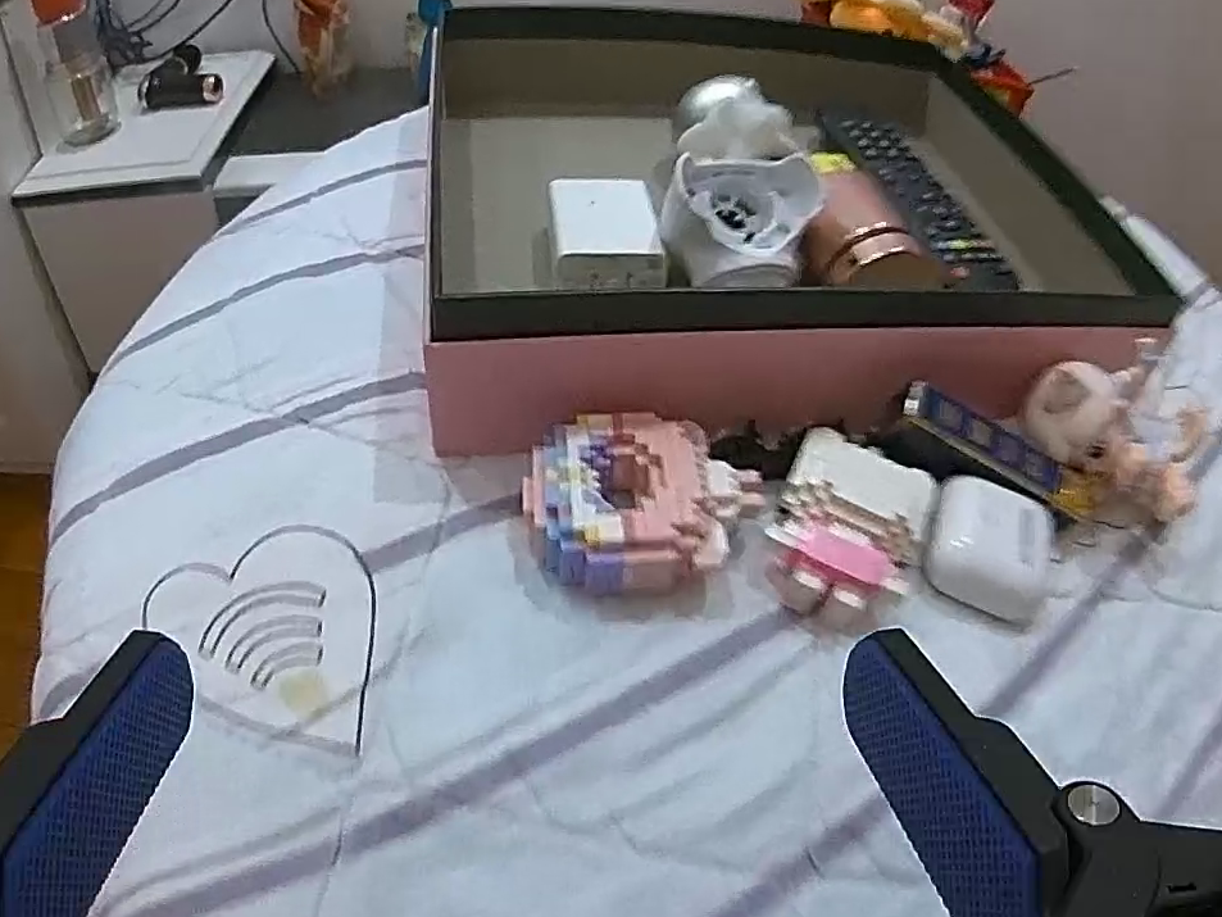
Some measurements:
**Which side, left or right, should the arm veer to deliberately nudge the smaller white-pink brick model located at <845, 535>?
a: left b: right**
b

**Shifting my gaze from the white charger to the smaller white-pink brick model located at <845, 535> in this shot, do my eyes move right or left?
a: right b: left**
a

**Cutting away the image from the top down, is the white charger gone before the smaller white-pink brick model located at <845, 535>?
a: yes b: no**
a

